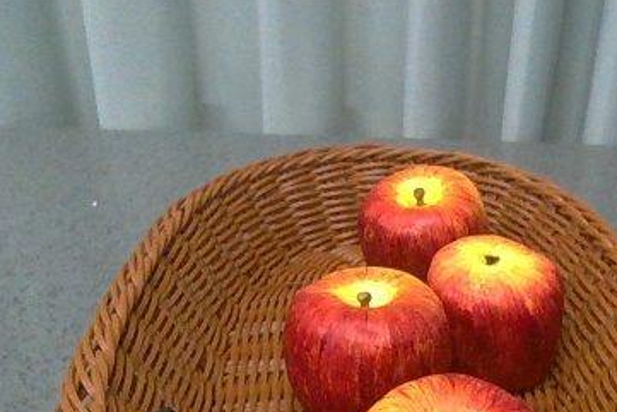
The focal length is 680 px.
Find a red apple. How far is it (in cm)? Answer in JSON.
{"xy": [424, 206], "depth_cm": 35.3}
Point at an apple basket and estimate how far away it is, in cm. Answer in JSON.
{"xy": [182, 337], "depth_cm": 31.8}
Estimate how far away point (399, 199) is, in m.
0.362
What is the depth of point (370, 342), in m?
0.258
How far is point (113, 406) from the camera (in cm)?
23.8
